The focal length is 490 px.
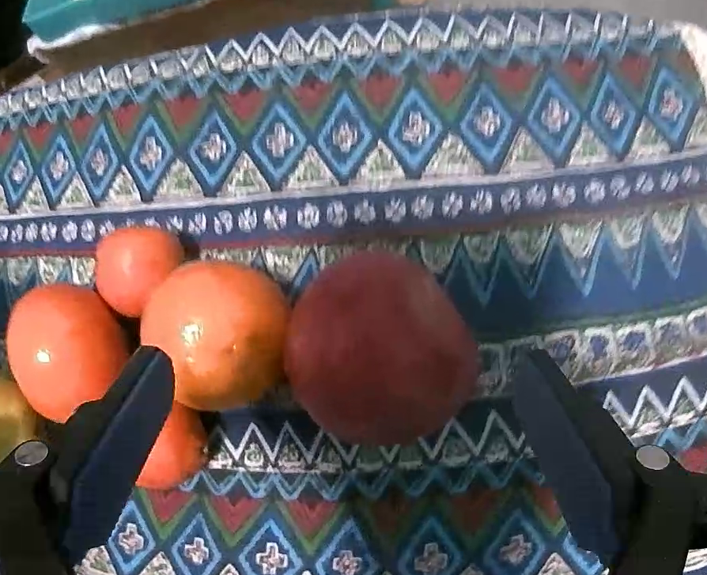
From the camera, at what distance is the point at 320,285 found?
0.173 meters

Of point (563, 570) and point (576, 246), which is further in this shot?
point (576, 246)

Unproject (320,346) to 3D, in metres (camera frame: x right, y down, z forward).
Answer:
(-0.011, 0.020, 0.162)

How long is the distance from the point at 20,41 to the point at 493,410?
0.876m

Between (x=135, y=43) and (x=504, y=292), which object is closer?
(x=504, y=292)

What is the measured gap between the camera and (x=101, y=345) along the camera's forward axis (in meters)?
0.186

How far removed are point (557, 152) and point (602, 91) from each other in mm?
45

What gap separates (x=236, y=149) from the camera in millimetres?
246

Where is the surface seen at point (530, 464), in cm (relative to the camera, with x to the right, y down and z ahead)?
(7.7, 8.0, 19.6)

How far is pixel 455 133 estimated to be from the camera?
0.767 feet

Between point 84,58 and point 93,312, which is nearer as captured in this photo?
point 93,312

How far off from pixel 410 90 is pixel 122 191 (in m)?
0.168

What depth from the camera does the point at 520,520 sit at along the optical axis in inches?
7.47

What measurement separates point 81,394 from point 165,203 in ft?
0.375

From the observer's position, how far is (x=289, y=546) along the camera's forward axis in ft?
0.653

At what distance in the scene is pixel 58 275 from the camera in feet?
0.803

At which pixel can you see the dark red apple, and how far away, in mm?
(381,345), 155 mm

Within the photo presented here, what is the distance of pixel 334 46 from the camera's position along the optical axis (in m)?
0.237
